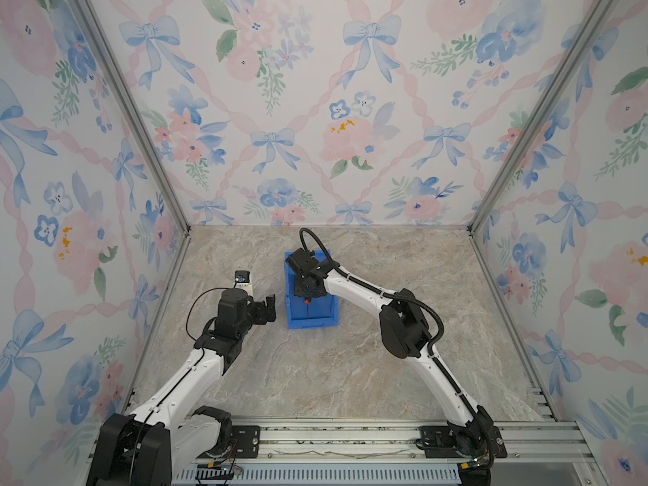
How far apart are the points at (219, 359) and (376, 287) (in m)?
0.360
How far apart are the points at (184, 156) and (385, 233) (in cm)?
78.6
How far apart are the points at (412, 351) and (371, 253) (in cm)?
55.4
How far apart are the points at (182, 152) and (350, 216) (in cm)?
65.4
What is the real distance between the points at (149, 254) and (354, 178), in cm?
75.7
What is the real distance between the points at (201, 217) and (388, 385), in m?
0.926
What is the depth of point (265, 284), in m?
1.056
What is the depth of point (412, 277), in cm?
107.7
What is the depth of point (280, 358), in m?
0.894
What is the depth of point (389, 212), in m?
1.205
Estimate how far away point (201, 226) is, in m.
1.237
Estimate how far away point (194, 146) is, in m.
0.990
